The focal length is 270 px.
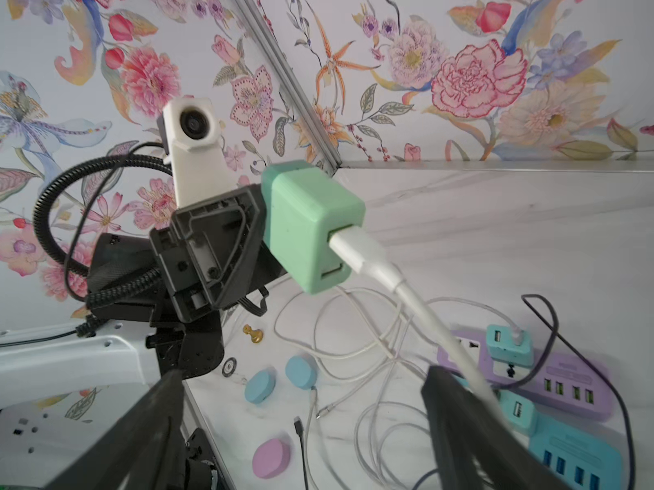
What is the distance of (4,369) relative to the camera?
20.0 centimetres

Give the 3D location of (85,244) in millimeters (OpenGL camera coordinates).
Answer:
(-504, 0, -517)

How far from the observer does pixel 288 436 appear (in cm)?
45.9

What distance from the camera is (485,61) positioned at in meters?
0.479

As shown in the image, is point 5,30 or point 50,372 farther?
point 5,30

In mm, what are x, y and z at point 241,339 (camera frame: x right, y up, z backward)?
(-208, -209, -643)

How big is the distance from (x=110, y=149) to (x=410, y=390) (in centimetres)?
68.5

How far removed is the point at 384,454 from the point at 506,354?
0.198 m

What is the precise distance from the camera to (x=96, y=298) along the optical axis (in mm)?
190

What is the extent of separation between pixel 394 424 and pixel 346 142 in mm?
669

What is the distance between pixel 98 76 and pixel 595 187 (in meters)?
0.886

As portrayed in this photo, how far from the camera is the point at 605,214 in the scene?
44.6cm

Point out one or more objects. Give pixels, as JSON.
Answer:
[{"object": "white charging cable", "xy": [423, 314]}]

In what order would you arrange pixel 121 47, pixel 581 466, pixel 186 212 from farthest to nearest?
pixel 121 47 → pixel 581 466 → pixel 186 212

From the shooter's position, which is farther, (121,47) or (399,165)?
(399,165)

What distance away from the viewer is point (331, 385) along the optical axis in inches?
18.72

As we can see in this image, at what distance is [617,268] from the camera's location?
400 millimetres

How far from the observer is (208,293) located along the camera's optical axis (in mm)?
165
